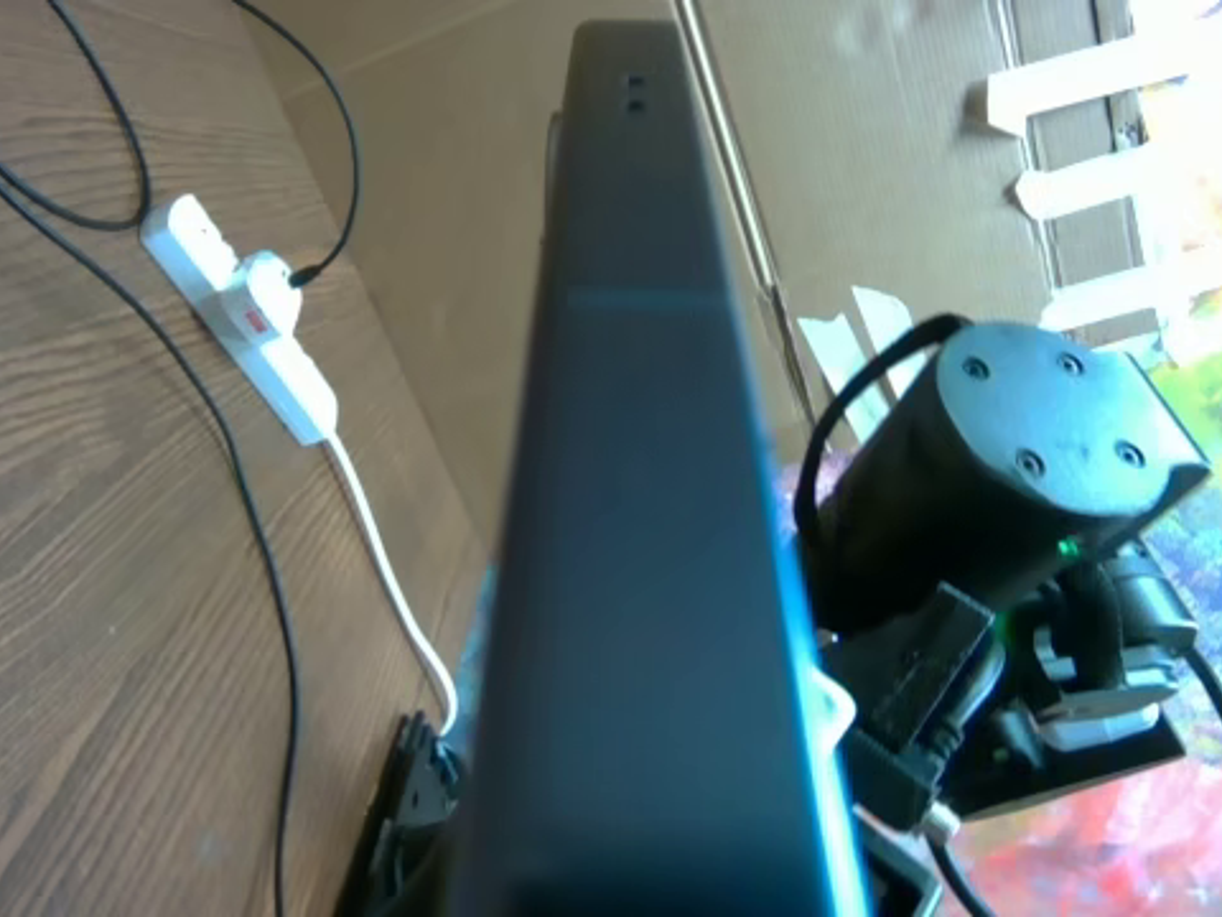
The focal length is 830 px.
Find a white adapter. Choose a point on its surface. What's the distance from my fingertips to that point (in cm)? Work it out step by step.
Where the fingertips would meet: at (561, 753), depth ≈ 9.5 cm
White adapter: at (243, 296), depth ≈ 56.8 cm
Forward = object depth - fingertip depth = 56.8 - 9.5 = 47.3 cm
Right of the fingertips ≈ -22.4 cm
Down from the fingertips ≈ -14.6 cm
Straight-line distance = √(forward² + right² + down²) = √(47.3² + (-22.4)² + (-14.6)²) = 54.3 cm
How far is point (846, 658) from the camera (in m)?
0.148
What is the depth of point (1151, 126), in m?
0.885
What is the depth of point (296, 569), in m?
0.593
